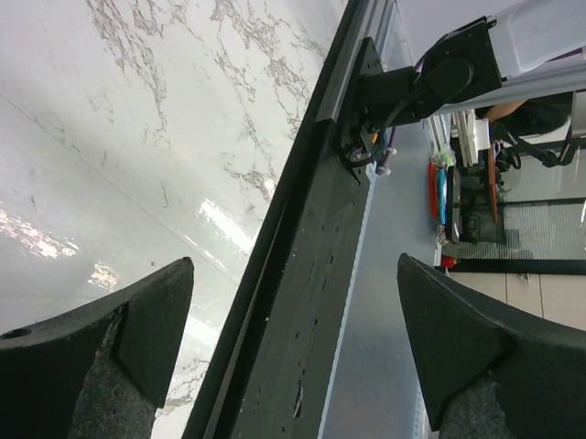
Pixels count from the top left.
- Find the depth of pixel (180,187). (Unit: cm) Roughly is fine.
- Approximately 20 cm.
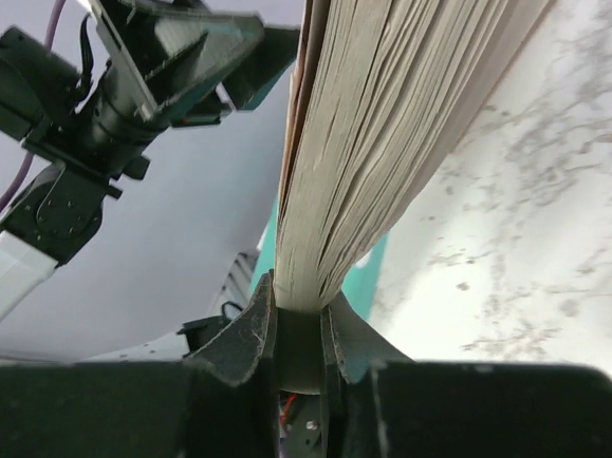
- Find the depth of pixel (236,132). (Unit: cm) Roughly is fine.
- Approximately 72 cm.
